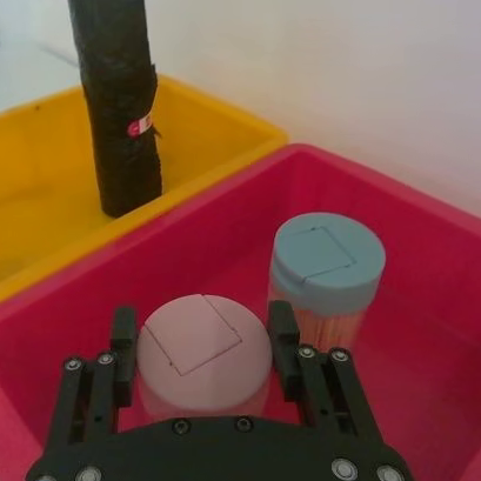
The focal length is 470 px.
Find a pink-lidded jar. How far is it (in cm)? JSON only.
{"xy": [201, 363], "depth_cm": 16.2}
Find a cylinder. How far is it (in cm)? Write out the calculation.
Location: (117, 99)
Edges: (86, 101), (156, 90)
Apparent size = sqrt((156 - 86)**2 + (101 - 90)**2) = 71 px
Real size ~ 4.6 cm
Distance = focal length * real size / apparent size = 470 * 4.6 / 71 = 30.5 cm
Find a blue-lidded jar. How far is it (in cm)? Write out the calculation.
Location: (325, 269)
Edges: (270, 265), (374, 295)
Apparent size = sqrt((374 - 270)**2 + (295 - 265)**2) = 108 px
Real size ~ 4.7 cm
Distance = focal length * real size / apparent size = 470 * 4.7 / 108 = 20.5 cm
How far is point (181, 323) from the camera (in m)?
0.173
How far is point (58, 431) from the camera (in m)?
0.125
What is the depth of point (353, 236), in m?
0.215
